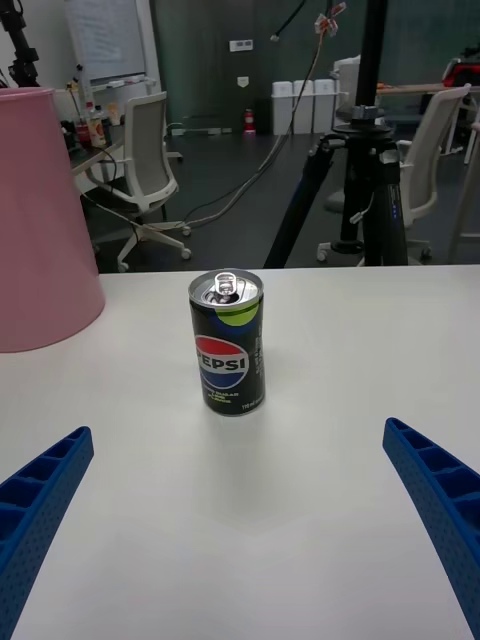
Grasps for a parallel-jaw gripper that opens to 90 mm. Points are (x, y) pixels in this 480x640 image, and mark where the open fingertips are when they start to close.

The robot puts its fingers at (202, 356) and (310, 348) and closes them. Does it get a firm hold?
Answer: No

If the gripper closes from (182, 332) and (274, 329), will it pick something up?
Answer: Yes

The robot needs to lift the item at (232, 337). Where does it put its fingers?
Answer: [[178, 325], [279, 317]]

